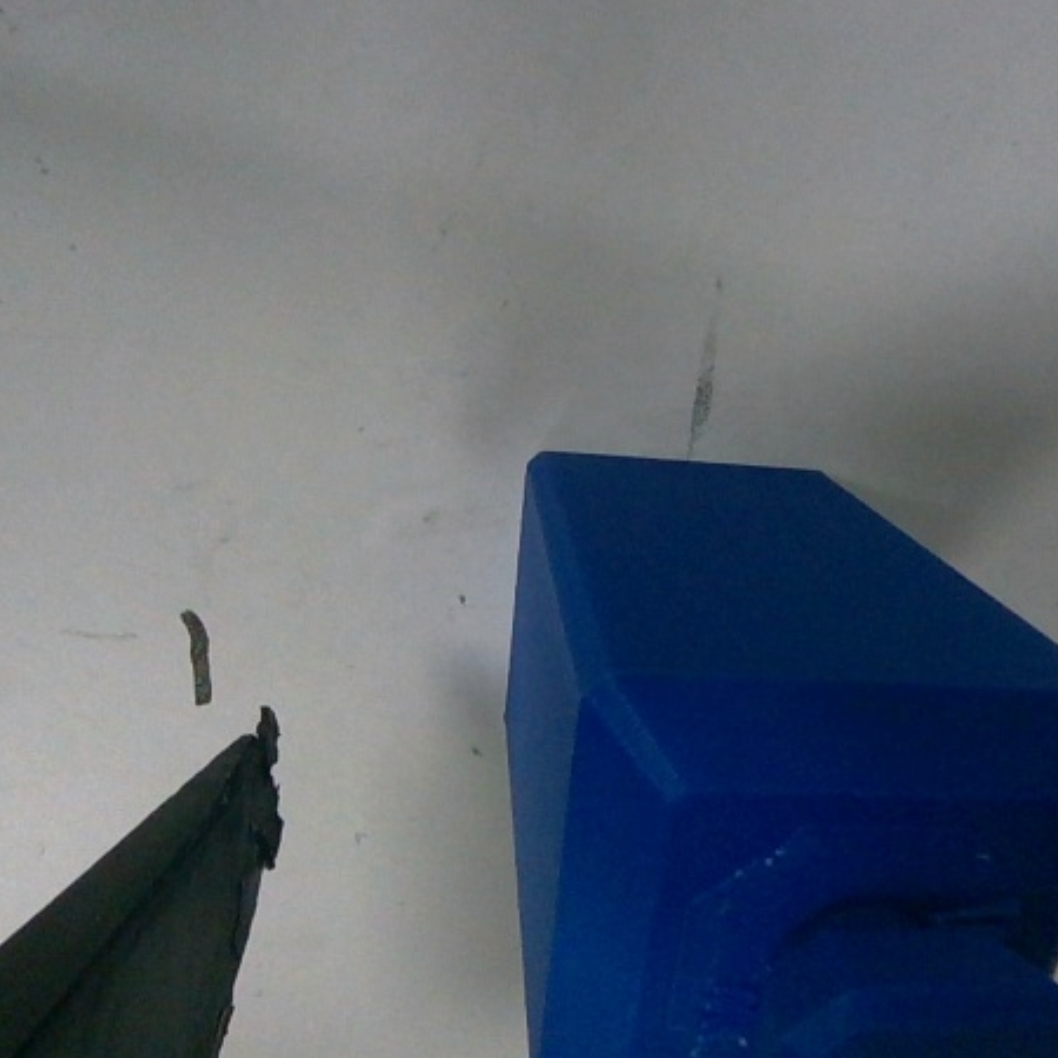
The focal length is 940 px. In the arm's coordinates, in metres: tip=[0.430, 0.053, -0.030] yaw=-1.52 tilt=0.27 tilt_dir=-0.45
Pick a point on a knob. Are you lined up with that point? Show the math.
Knob: pixel (922, 1016)
Going straight down, the gripper lands at: (617, 740)
Offset right in the image ≈ 0.013 m
Offset up in the image ≈ 0.000 m
Image right, in the arm's axes = (cos(yaw), sin(yaw)) = (cos(-1.52), sin(-1.52)) = (0.051, -0.999)
Image up, in the arm's axes = (-sin(yaw), cos(yaw)) = (0.999, 0.051)
Move = offset right × image right + offset up × image up = 0.013 × (0.051, -0.999) + 0.000 × (0.999, 0.051) = (0.001, -0.013) m
Target = tip + move = (0.430, 0.053) + (0.001, -0.013) = (0.431, 0.040) m
Length of the move = √(0.001² + (-0.013)²) = 0.013 m
Lined up (within 0.02 m)? 0.013 < 0.02, so yes
